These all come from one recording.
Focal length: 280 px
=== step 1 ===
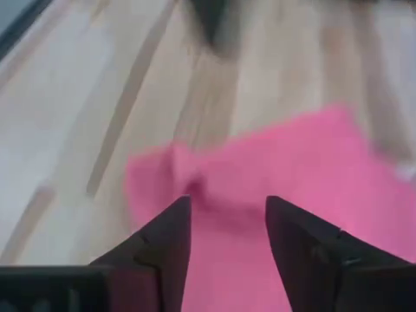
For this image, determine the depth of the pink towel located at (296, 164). 23.5 cm
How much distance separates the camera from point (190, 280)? 18.0 cm
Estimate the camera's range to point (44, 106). 24.1 cm
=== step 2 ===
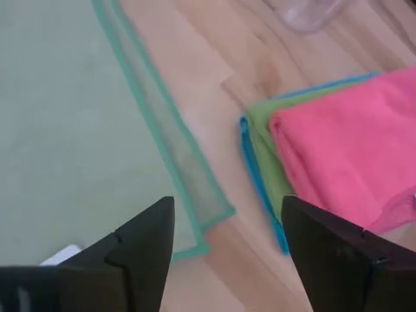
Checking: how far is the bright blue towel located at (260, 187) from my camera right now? 23.8 cm
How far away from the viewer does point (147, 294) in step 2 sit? 7.2 cm
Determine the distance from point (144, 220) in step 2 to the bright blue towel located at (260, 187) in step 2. 16.8 cm
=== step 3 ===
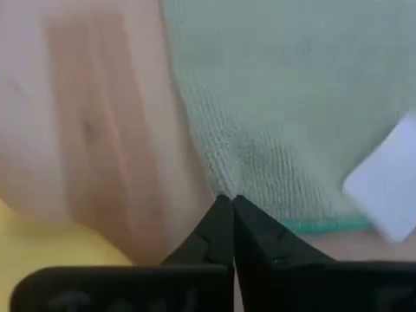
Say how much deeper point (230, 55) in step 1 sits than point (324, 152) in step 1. 5.5 cm
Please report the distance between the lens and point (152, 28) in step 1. 31.1 cm
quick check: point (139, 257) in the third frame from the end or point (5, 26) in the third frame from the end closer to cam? point (139, 257) in the third frame from the end
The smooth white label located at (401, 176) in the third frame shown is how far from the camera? 13.0 cm
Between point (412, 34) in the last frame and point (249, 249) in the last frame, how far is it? 14.7 cm
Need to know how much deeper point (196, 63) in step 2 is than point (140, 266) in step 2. 19.0 cm
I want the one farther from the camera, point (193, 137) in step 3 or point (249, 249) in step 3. point (193, 137) in step 3
